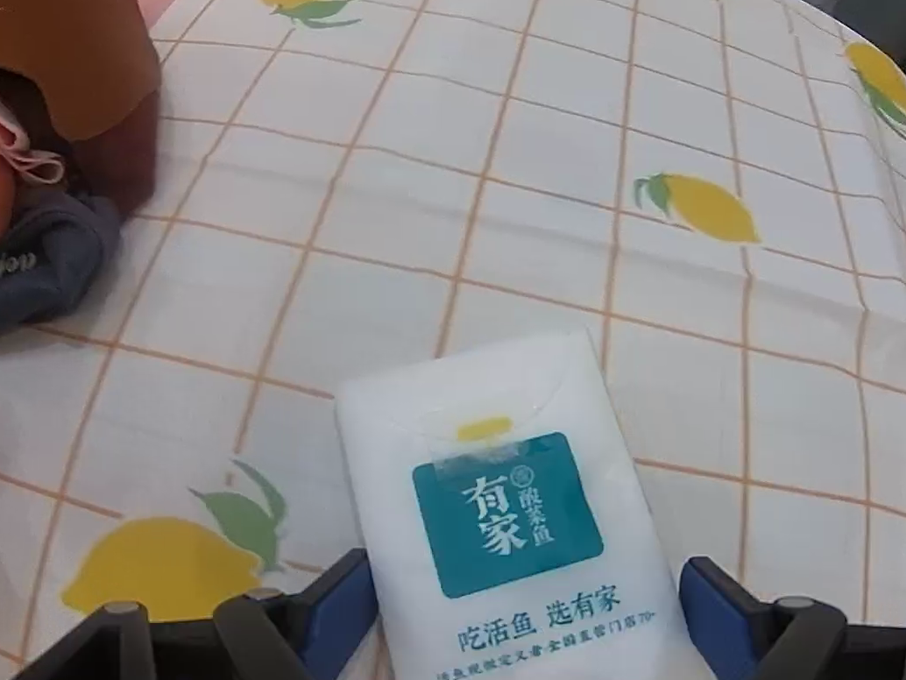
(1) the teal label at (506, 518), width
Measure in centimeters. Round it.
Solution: About 3 cm.
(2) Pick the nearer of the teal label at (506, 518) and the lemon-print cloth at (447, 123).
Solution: The teal label.
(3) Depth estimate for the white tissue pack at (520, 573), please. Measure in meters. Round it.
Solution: About 0.13 m.
